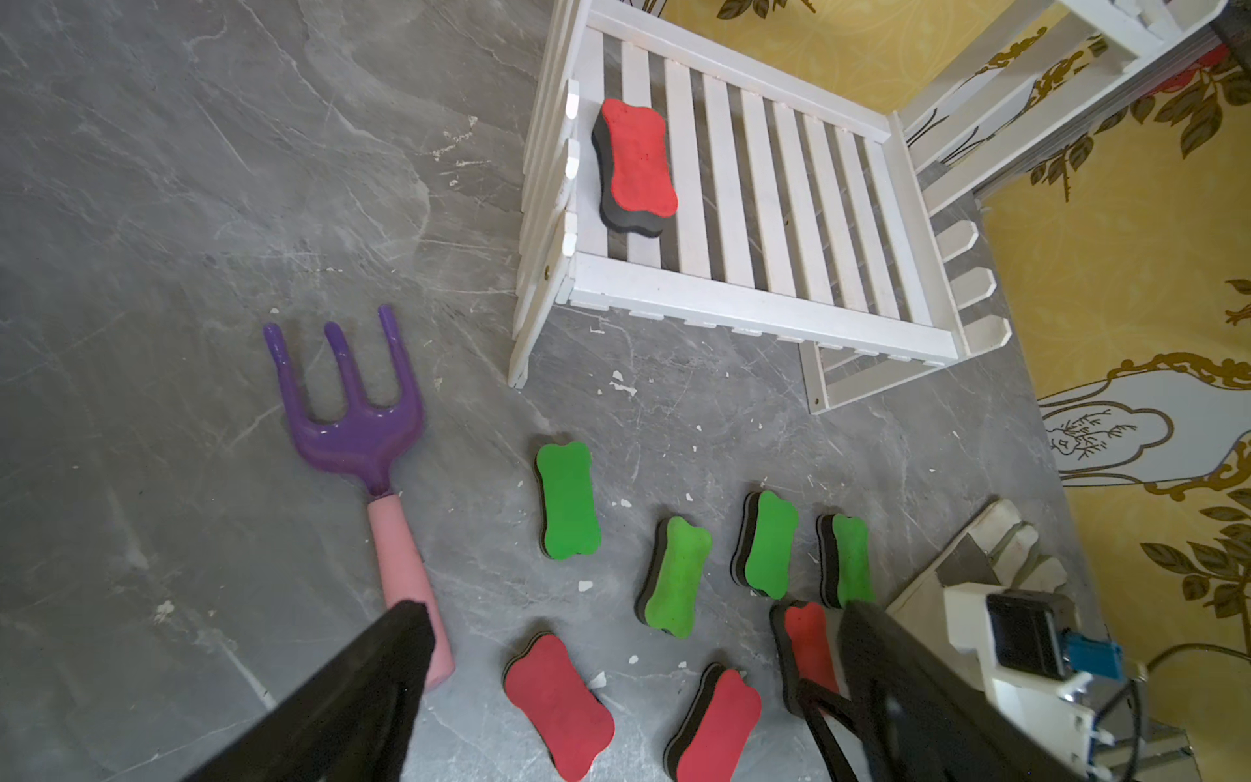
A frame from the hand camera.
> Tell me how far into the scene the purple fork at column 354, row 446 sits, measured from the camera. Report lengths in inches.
I'd estimate 10.6 in.
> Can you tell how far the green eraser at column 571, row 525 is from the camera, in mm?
It's 293 mm away.
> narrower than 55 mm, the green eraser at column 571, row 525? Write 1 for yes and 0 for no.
1
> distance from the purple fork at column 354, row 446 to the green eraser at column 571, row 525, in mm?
It comes to 143 mm.
